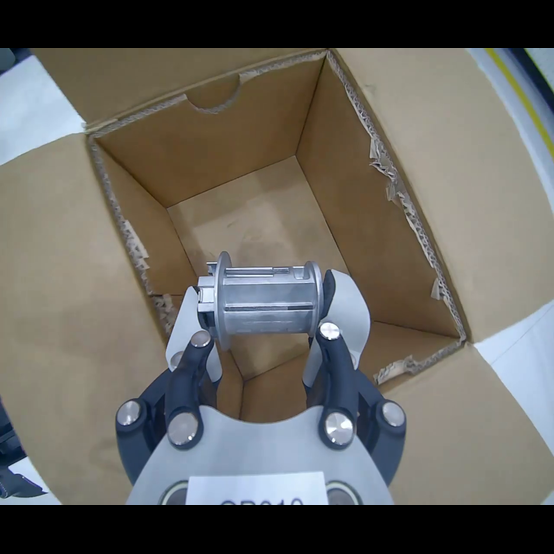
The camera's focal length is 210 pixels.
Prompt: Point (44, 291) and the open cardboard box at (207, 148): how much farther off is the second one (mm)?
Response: 90

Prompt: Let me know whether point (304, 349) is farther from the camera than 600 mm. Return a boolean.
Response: False

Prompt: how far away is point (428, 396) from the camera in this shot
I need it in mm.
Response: 155

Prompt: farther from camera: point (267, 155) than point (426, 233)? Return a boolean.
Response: True

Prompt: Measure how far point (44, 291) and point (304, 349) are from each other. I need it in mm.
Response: 291

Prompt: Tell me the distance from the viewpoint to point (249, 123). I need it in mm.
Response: 222

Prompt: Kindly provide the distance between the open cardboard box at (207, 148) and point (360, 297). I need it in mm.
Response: 233

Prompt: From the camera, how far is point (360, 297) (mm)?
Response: 97

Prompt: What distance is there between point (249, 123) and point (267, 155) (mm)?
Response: 74

